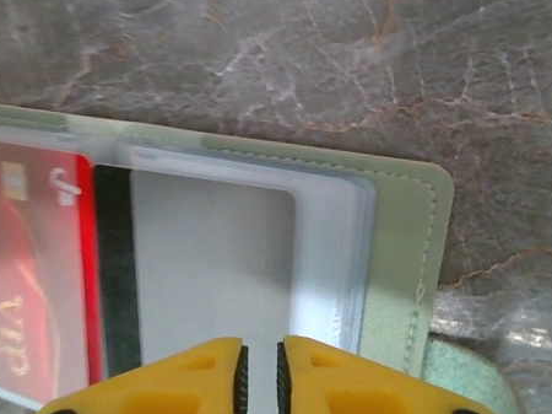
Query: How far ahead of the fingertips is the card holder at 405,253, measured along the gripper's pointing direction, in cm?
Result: 2.3 cm
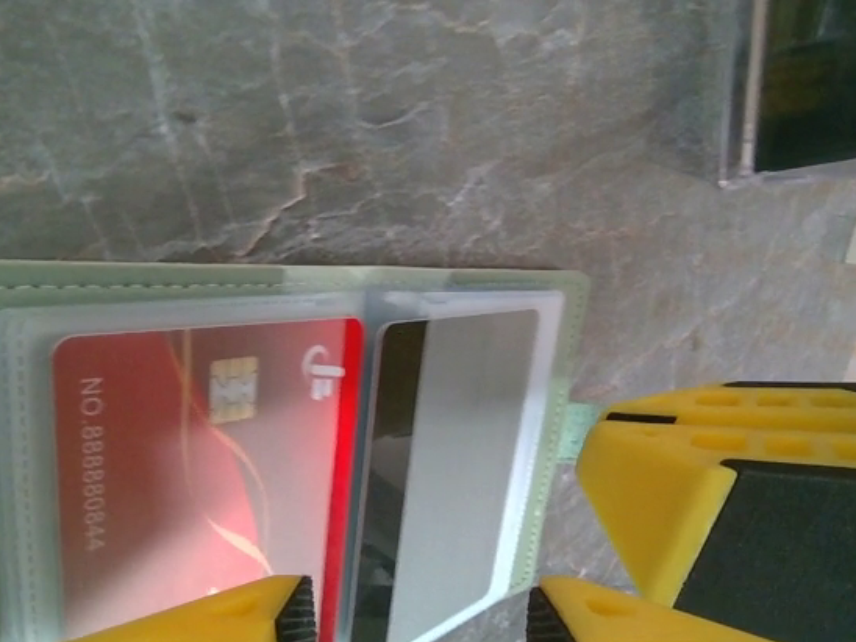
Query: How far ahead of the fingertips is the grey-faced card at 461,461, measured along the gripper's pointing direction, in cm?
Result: 5.9 cm
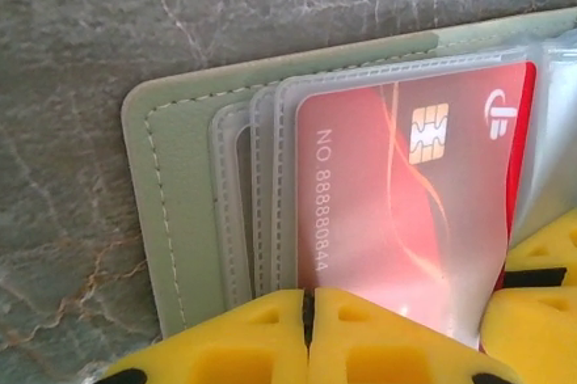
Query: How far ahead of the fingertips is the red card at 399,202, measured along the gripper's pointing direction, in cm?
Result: 1.0 cm
